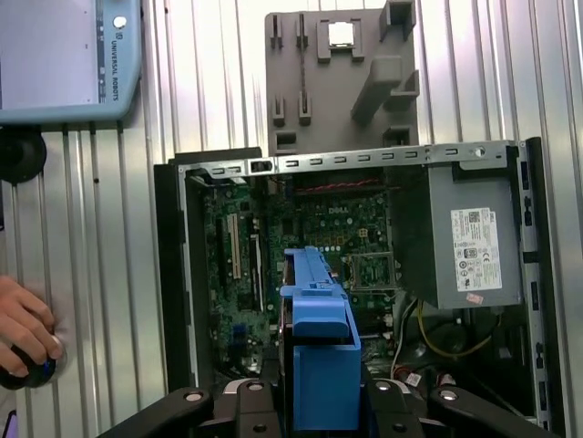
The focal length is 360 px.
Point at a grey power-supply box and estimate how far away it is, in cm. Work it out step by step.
Pixel: (465, 241)
Endpoints: (454, 168), (459, 307)
Apparent size = √((459 - 454)² + (307 - 168)²) = 139 px
Physical size ≈ 13.2 cm
Depth = focal length × physical size / apparent size = 360 × 13.2 / 139 = 34.2 cm
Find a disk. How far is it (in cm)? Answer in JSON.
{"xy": [316, 366], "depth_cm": 11.3}
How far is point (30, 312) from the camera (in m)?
0.483
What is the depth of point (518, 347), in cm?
34.1
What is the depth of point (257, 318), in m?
0.485
